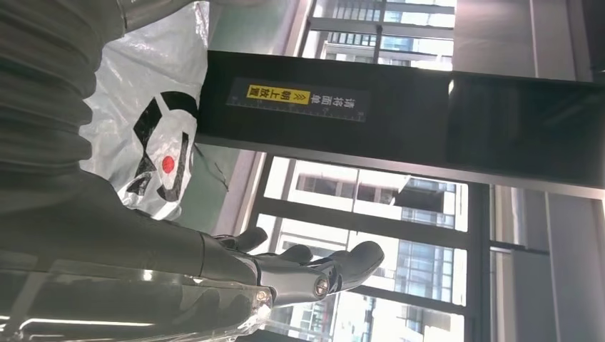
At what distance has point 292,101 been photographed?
1.396ft

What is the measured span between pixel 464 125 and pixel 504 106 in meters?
0.056

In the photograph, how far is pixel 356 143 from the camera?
0.393m

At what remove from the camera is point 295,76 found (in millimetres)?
436

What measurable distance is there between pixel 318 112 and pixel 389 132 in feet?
0.316

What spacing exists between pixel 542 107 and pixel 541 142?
0.156 ft

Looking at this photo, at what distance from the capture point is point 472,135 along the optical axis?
372mm

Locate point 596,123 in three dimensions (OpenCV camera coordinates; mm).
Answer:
(343, -60, 354)

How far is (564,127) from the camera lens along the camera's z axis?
1.176 feet

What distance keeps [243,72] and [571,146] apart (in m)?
0.427

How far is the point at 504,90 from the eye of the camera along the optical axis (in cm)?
38.3

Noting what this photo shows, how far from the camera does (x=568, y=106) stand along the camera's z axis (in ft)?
1.197

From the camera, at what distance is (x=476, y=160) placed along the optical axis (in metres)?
0.363

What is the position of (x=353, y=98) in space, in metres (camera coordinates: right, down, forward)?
(0.070, -0.102, 0.411)

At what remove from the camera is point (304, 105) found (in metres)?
0.420

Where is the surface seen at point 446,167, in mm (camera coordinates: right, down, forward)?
(174, -8, 368)

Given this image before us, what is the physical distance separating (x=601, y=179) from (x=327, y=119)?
0.316m

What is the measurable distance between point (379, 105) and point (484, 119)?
12.7 centimetres
